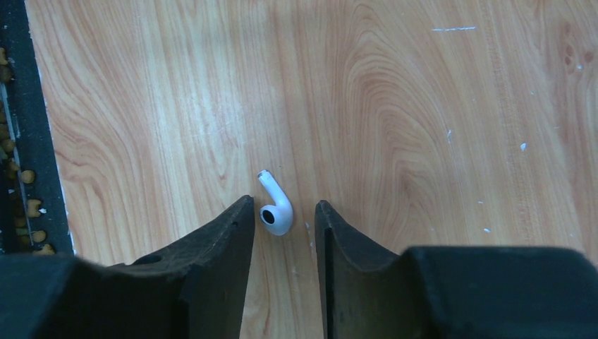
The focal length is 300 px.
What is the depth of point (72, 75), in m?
0.151
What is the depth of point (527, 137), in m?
0.157
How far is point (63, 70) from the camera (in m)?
0.151
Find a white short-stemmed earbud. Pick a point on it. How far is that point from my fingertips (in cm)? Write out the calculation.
Where the fingertips would meet: pixel (283, 204), depth: about 14.9 cm
White short-stemmed earbud: pixel (275, 215), depth: about 14.8 cm
Forward = object depth - fingertip depth = 14.8 - 14.9 = -0.1 cm
Right of the fingertips: about -0.4 cm
Down from the fingertips: about 0.5 cm
Straight-line distance = sqrt(forward^2 + right^2 + down^2) = sqrt((-0.1)^2 + (-0.4)^2 + 0.5^2) = 0.6 cm
